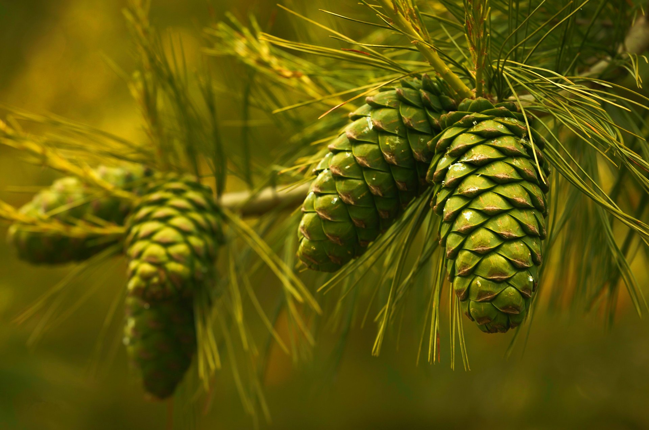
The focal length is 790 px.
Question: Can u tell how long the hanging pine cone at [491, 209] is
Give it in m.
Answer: Best guess, 0.105 m.

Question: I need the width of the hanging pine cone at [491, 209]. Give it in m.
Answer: Close to 0.049 m.

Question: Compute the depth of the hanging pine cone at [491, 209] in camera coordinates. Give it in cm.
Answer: Its depth is about 35.1 cm.

